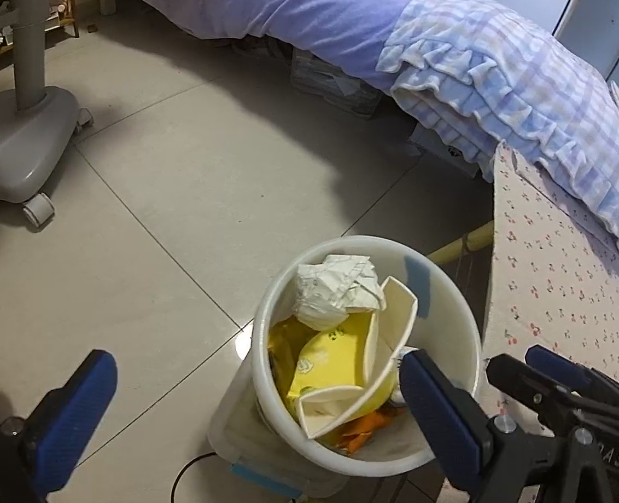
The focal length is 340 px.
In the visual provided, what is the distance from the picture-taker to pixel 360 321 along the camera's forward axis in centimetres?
25.3

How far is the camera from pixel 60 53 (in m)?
0.831

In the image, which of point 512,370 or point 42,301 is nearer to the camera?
point 512,370

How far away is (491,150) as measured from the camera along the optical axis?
1.669 feet

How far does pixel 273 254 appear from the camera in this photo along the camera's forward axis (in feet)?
1.996

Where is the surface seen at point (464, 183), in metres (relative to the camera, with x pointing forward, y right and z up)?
(0.910, 0.464, 0.200)

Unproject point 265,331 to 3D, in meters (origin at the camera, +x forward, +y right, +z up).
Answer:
(0.216, -0.028, -0.053)

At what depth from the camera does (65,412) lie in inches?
2.40

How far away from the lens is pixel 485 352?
0.247 metres

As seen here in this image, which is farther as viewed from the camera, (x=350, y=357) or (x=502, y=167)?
(x=502, y=167)

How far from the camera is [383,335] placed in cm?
24.2

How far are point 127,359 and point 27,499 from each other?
1.568ft

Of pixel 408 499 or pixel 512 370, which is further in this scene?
pixel 408 499

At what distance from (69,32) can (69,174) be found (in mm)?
995

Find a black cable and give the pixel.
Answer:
[173,496]

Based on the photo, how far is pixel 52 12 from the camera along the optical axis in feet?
2.451

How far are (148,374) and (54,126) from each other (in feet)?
1.779

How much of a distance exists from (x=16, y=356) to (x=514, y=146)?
0.872 meters
